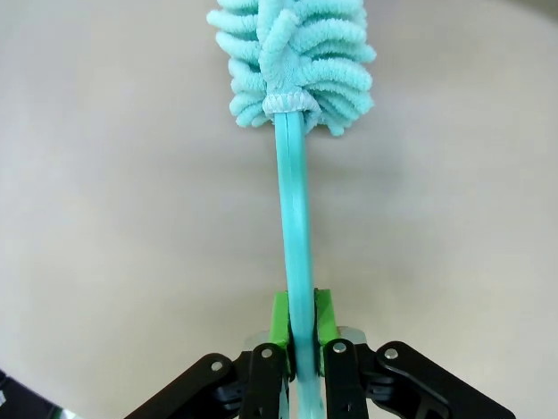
depth of pixel (204, 102)
In centimeters, please. Reply in plain English.
It's 18.6 centimeters away.
please estimate depth for the teal fluffy duster located at (295, 58)
In centimeters, please. Reply in plain English.
The camera is 11.8 centimeters from the teal fluffy duster located at (295, 58).
If you stretched a string from the teal fluffy duster located at (295, 58) straight to pixel (537, 350), how long would it be (centimeters)? Reply in plain English.
Around 25.9 centimeters, point to point.
